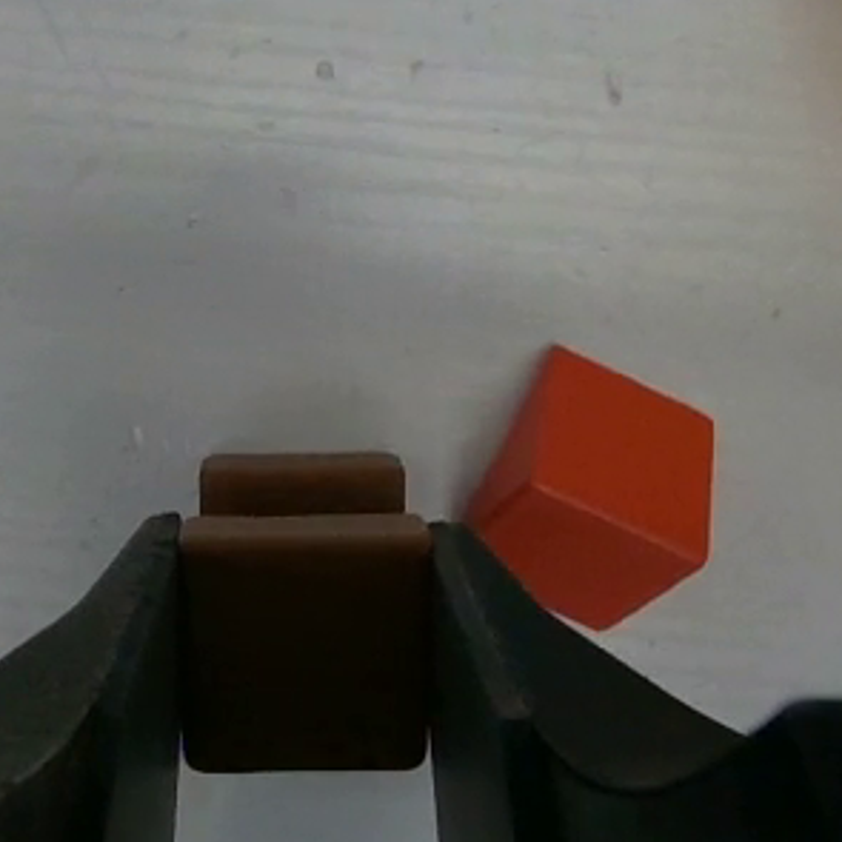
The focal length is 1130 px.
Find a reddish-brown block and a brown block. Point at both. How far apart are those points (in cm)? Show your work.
Reddish-brown block: at (592, 503), depth ≈ 15.9 cm
Brown block: at (306, 629), depth ≈ 12.9 cm
Difference in the image plane ≈ 4.2 cm
Depth difference = 15.9 - 12.9 = 3.0 cm
Total distance = √(difference in the image plane² + depth difference²) = √(4.2² + 3.0²) = 5.2 cm
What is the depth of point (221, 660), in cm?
13.0
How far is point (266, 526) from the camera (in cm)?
13.1
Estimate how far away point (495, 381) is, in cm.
17.2
